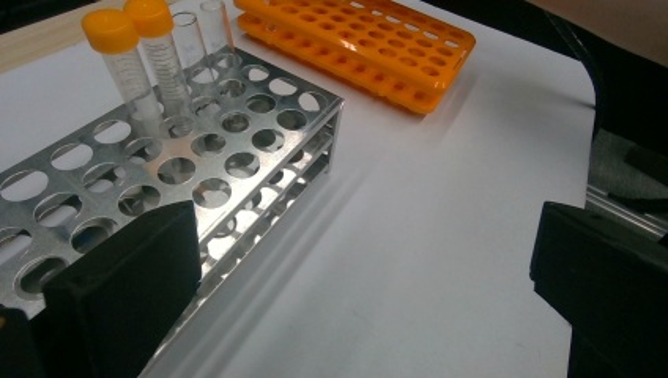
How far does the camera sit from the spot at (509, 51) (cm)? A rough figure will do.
around 46 centimetres
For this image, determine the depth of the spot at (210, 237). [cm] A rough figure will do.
around 16 centimetres
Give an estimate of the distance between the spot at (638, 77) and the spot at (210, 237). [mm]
around 1407 millimetres
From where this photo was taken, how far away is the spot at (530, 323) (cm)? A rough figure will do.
around 23 centimetres
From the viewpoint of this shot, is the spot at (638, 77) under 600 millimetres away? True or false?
false
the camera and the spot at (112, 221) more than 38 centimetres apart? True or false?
false
